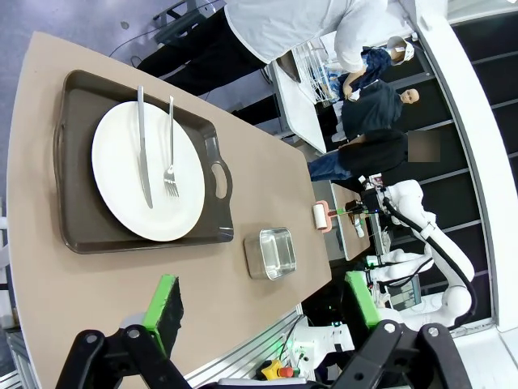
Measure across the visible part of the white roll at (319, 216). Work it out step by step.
True size ~ 10.5 cm
Opposite edges: (317, 204), (322, 228)
Size in pixels = sqrt((322 - 317)**2 + (228 - 204)**2) = 25 px
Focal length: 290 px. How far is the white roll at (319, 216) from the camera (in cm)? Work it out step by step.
Distance = focal length * true size / size in pixels = 290 * 10.5 / 25 = 121.8 cm
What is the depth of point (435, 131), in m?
3.674
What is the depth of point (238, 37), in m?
0.992
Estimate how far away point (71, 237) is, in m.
0.340
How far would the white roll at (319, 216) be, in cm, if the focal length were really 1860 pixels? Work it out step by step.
Distance = focal length * true size / size in pixels = 1860 * 10.5 / 25 = 781.2 cm
